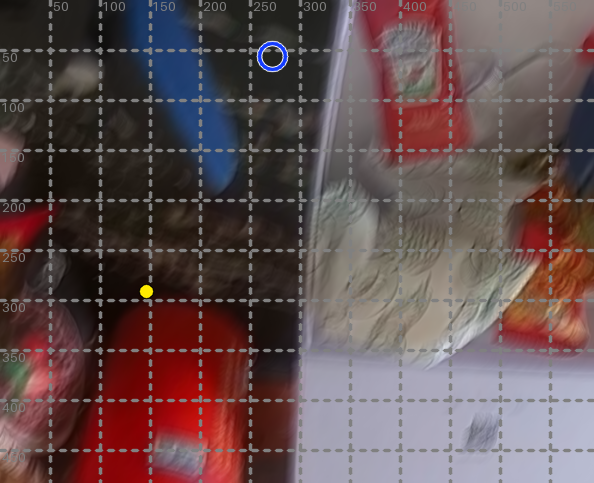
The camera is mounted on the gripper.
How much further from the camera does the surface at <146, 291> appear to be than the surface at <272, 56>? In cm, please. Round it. Approximately 11 cm.
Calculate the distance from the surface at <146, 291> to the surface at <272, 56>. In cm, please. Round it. approx 18 cm
